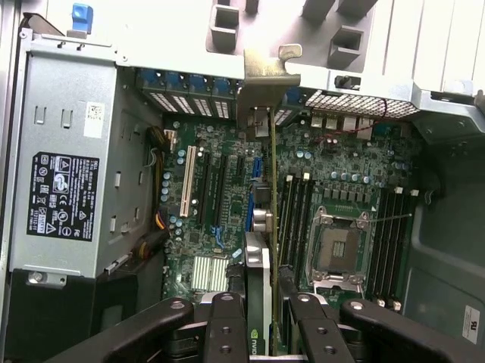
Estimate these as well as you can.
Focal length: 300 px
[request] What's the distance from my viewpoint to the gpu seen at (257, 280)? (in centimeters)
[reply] About 13.7 centimeters.
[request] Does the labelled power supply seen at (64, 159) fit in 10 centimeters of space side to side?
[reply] No.
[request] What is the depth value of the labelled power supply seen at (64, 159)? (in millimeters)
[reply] About 224 millimeters.
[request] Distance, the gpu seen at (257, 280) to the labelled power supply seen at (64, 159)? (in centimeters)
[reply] About 17.8 centimeters.
